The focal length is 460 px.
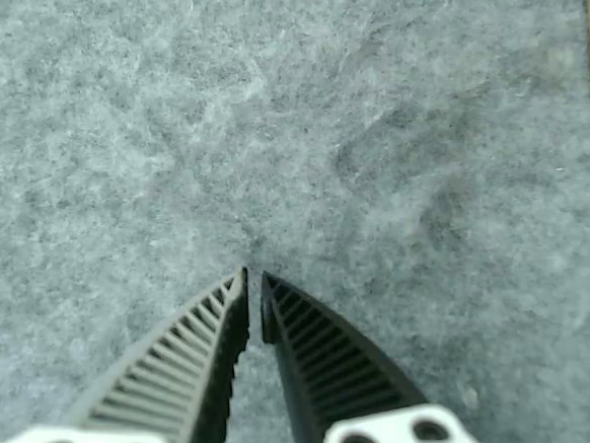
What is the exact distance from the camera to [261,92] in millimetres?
156

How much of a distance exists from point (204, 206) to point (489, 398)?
4.09 inches

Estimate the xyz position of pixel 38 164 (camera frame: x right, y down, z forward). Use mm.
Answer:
(-85, -19, 152)

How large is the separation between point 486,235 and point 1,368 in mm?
154

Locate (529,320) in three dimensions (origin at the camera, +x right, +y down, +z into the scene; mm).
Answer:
(71, 30, 137)

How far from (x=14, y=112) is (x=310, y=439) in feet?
0.478

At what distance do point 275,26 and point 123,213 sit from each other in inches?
3.23

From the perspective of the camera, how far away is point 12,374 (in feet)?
0.451

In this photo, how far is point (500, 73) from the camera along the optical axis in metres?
0.157

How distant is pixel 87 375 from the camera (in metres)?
0.137

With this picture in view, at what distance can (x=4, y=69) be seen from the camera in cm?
16.0

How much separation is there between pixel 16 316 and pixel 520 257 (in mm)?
157

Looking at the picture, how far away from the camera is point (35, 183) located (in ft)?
0.495

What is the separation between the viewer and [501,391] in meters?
0.132

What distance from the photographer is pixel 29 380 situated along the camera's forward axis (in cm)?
13.7

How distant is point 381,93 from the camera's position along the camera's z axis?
0.155 m

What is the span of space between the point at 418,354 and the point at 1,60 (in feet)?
0.559

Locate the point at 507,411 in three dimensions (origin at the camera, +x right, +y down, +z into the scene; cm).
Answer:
(6.2, 5.5, 13.1)
